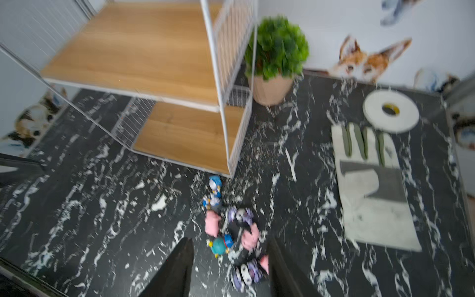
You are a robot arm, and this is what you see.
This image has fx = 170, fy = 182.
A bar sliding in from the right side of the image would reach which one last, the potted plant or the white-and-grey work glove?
the potted plant

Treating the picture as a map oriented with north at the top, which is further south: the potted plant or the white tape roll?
the white tape roll

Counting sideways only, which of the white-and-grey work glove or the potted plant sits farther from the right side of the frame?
the potted plant

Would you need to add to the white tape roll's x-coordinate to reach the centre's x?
no

